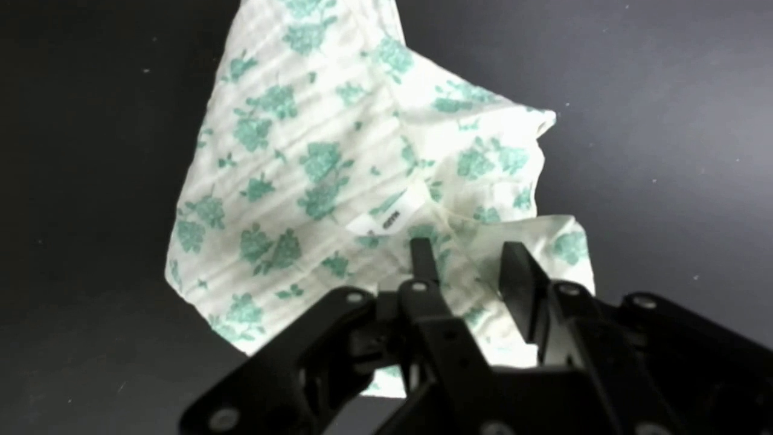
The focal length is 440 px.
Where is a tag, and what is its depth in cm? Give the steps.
Location: (384, 224)
Endpoints: (359, 235), (426, 196)
Apparent size = √((426 - 359)² + (235 - 196)²) = 78 px
True size ≈ 2.8 cm
Depth = focal length · true size / apparent size = 440 · 2.8 / 78 = 15.8 cm
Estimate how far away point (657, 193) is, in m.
0.200
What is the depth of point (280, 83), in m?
0.155
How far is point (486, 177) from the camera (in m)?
0.175
